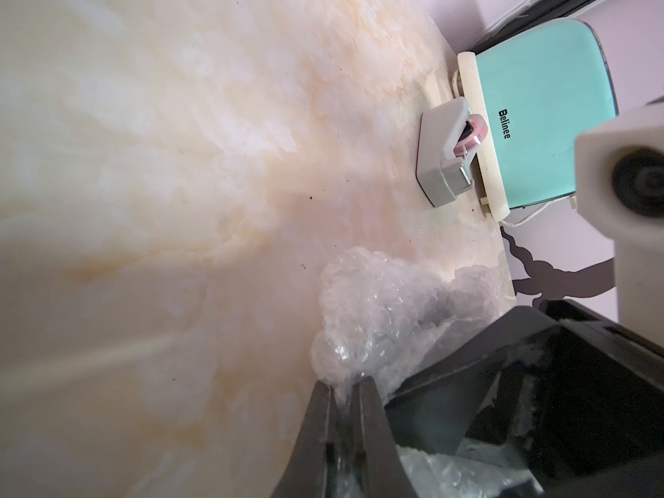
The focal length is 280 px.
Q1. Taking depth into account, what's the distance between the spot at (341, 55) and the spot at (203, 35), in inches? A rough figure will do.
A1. Around 5 in, point to point.

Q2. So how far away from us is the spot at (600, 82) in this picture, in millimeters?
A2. 364 mm.

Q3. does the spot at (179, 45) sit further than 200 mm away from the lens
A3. no

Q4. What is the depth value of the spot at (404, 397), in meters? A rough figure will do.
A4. Its depth is about 0.10 m.

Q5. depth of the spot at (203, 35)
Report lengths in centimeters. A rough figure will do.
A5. The spot at (203, 35) sits about 12 cm away.

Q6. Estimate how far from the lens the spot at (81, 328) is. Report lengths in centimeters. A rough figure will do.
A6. About 8 cm.

